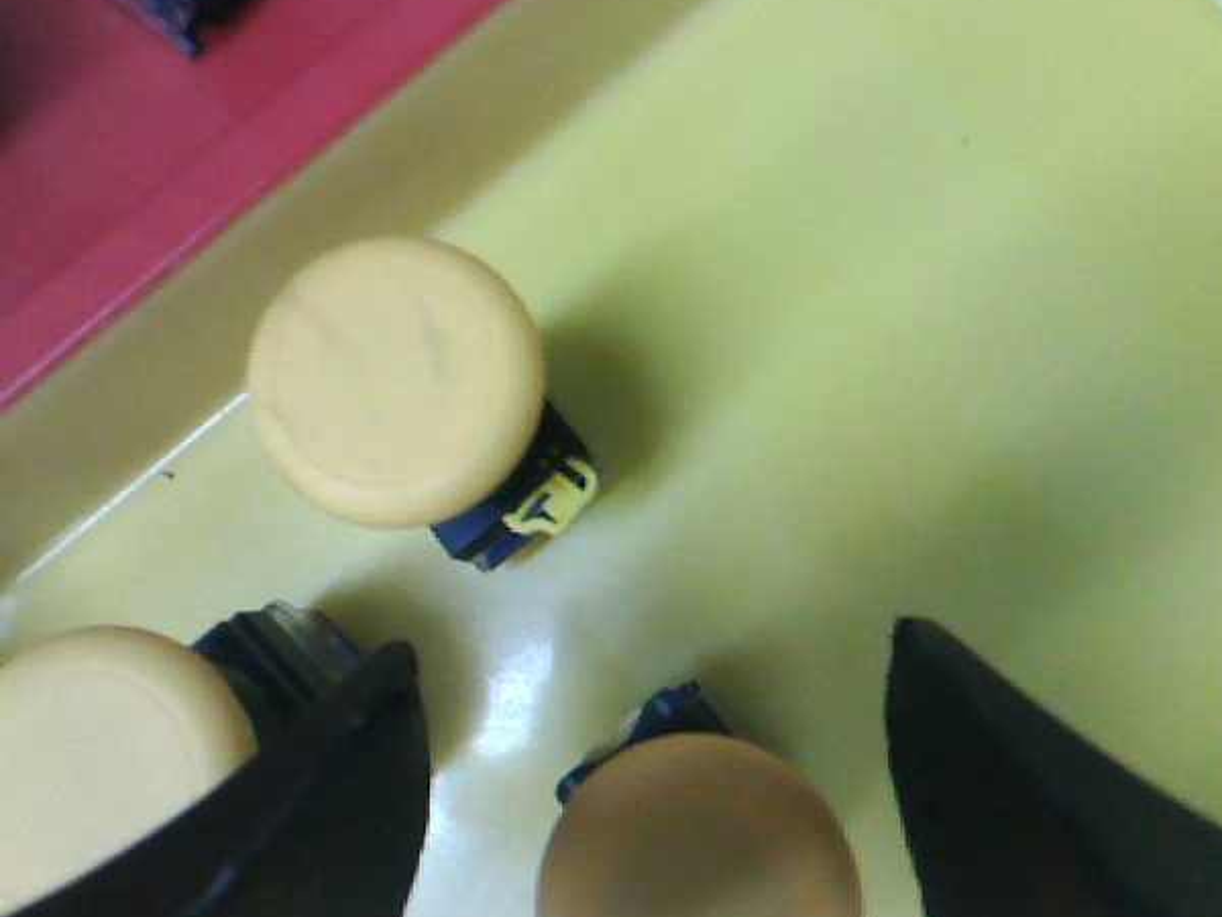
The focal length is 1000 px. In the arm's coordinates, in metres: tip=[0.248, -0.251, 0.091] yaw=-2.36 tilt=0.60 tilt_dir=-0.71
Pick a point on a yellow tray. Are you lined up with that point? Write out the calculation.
Yellow tray: at (907, 265)
Going straight down, the gripper lands at: (687, 700)
Offset right in the picture ≈ 0.046 m
Offset up in the picture ≈ 0.085 m
Picture right, in the arm's axes = (cos(yaw), sin(yaw)) = (cos(-2.36), sin(-2.36)) = (-0.710, -0.704)
Picture up, in the arm's axes = (-sin(yaw), cos(yaw)) = (0.704, -0.710)
Move = offset right * picture right + offset up * picture up = 0.046 * (-0.710, -0.704) + 0.085 * (0.704, -0.710) = (0.027, -0.093) m
Target = tip + move = (0.248, -0.251) + (0.027, -0.093) = (0.275, -0.344) m
Distance to move = sqrt(0.027^2 + (-0.093)^2) = 0.097 m
Lined up (within 0.02 m)? 0.097 >= 0.02, so no
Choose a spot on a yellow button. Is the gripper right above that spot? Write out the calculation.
Yellow button: at (396, 361)
Going straight down, the gripper lands at: (687, 700)
Offset right in the picture ≈ -0.035 m
Offset up in the picture ≈ 0.044 m
Picture right, in the arm's axes = (cos(yaw), sin(yaw)) = (cos(-2.36), sin(-2.36)) = (-0.710, -0.704)
Picture up, in the arm's axes = (-sin(yaw), cos(yaw)) = (0.704, -0.710)
Move = offset right * picture right + offset up * picture up = -0.035 * (-0.710, -0.704) + 0.044 * (0.704, -0.710) = (0.056, -0.007) m
Target = tip + move = (0.248, -0.251) + (0.056, -0.007) = (0.304, -0.258) m
Distance to move = sqrt(0.056^2 + (-0.007)^2) = 0.056 m
Lined up (within 0.02 m)? 0.056 >= 0.02, so no
